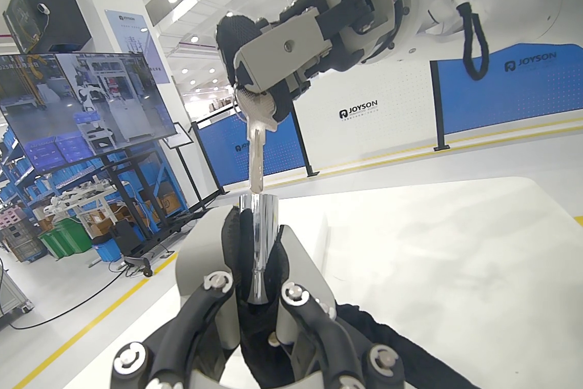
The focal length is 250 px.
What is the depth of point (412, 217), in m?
0.435
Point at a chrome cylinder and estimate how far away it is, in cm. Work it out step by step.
Pixel: (263, 205)
Endpoints: (258, 193), (260, 303)
Apparent span = sqrt((260 - 258)**2 + (303 - 193)**2) = 110 px
Real span ~ 5.4 cm
Distance from the camera = focal length * real span / apparent span = 250 * 5.4 / 110 = 12.3 cm
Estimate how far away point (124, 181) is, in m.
2.487
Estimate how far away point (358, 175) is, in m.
2.612
